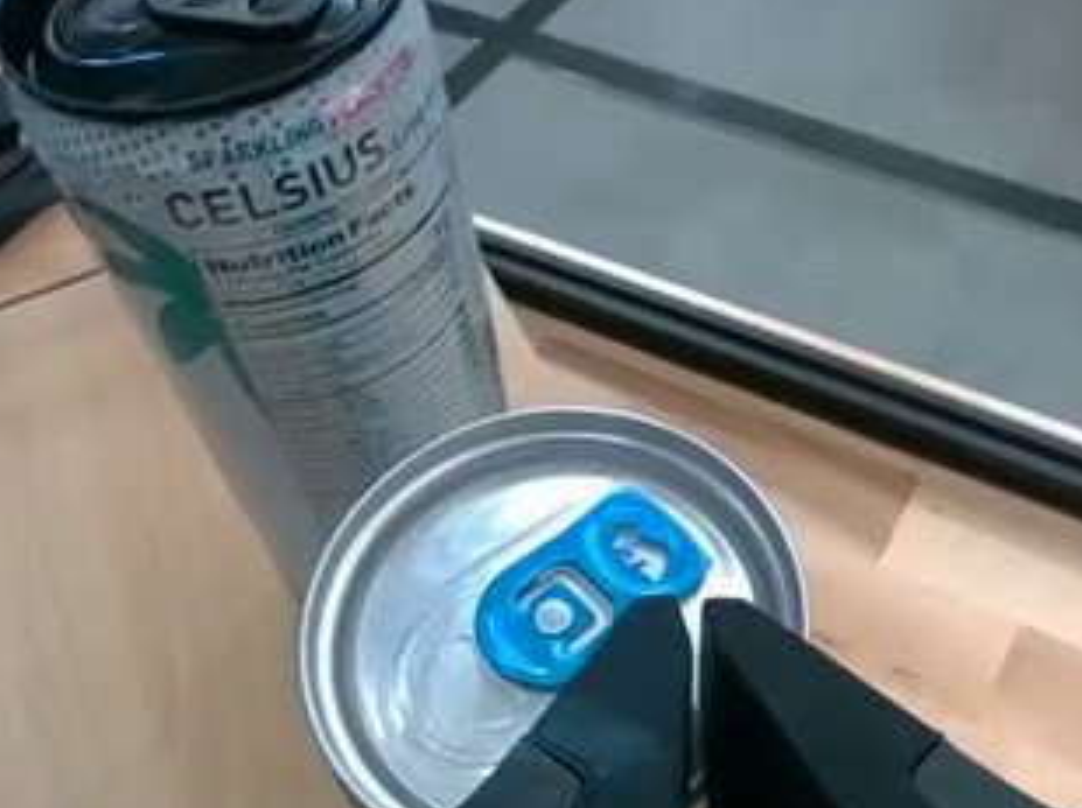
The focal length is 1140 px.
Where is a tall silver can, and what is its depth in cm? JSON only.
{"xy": [211, 40], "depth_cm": 14.1}
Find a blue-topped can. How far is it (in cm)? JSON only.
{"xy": [562, 512], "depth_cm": 12.6}
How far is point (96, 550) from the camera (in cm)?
28.1
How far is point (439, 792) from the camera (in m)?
0.109
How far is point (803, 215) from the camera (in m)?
1.708
